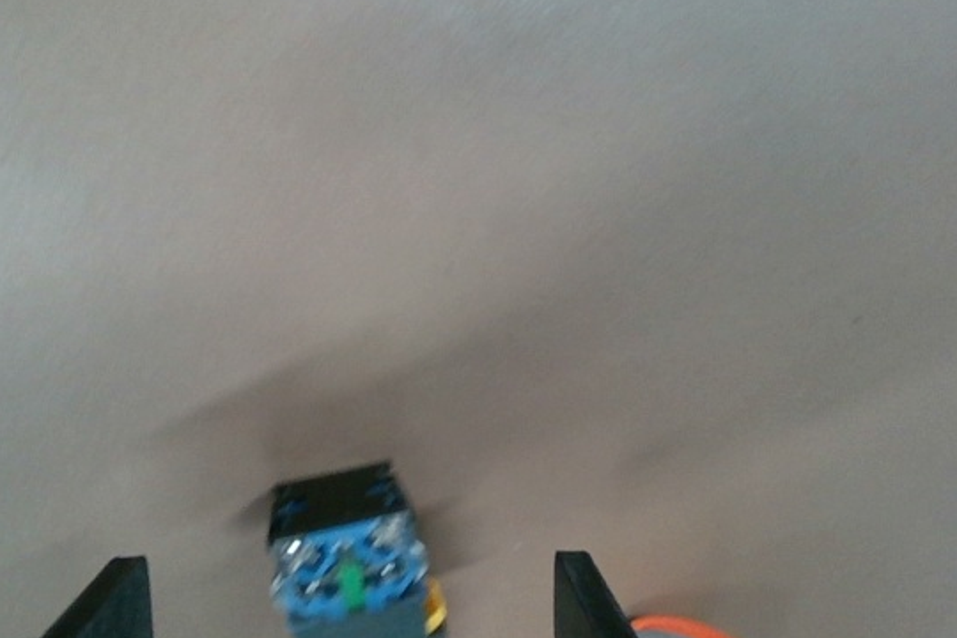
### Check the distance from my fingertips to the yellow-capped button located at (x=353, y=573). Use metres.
0.004m.

